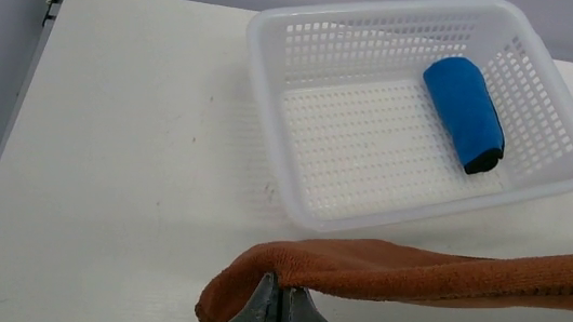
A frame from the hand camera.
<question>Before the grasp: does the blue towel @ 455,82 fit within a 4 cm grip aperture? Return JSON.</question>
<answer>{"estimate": false}</answer>
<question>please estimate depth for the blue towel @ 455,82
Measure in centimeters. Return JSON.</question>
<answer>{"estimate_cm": 53.3}</answer>
